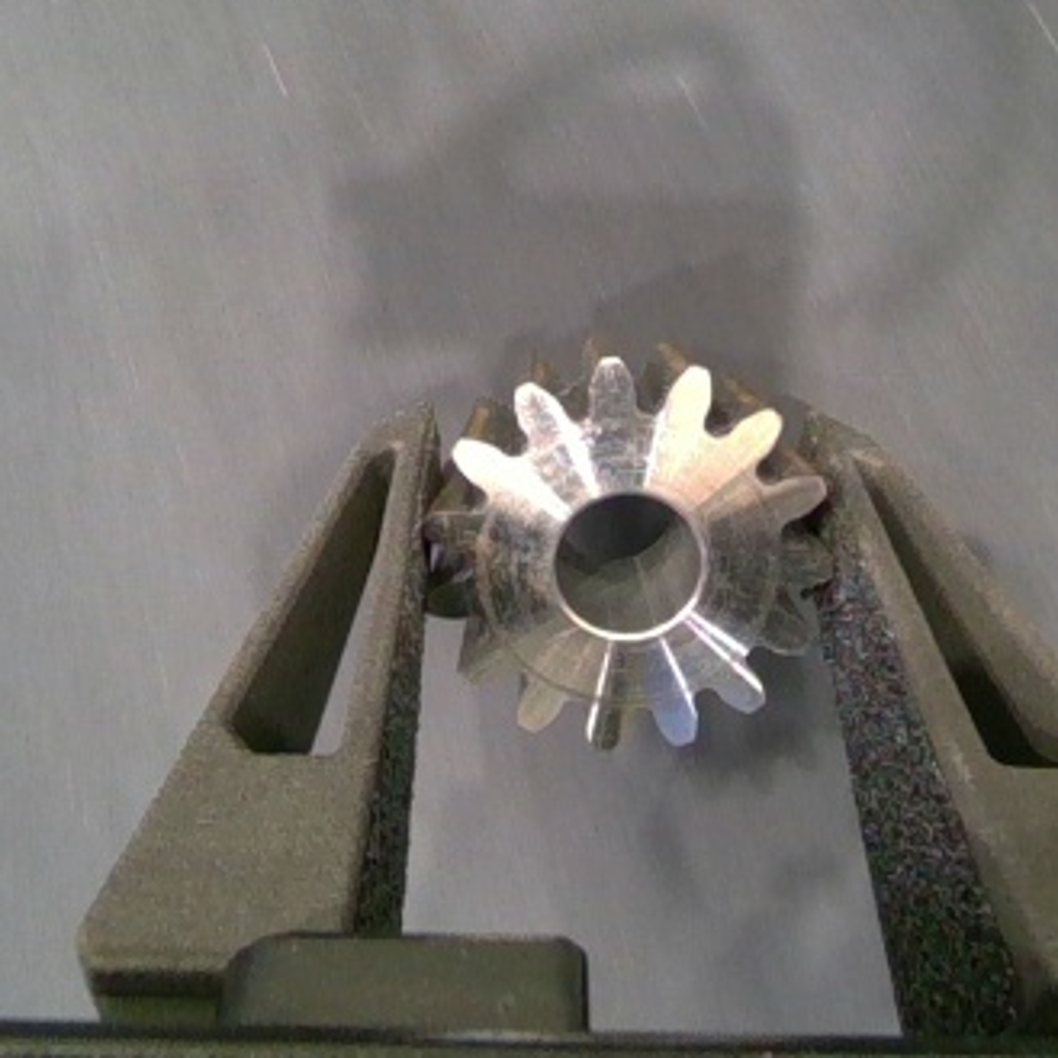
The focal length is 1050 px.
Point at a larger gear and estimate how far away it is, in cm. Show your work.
Location: (631, 564)
Opposite edges: (471, 551), (786, 551)
Size in pixels = 786 − 471 = 315 px
Actual size ≈ 3.2 cm
Distance from the camera = focal length × actual size / size in pixels = 1050 × 3.2 / 315 = 10.7 cm
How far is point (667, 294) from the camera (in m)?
0.145
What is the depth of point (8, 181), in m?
0.143
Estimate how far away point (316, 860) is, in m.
0.069
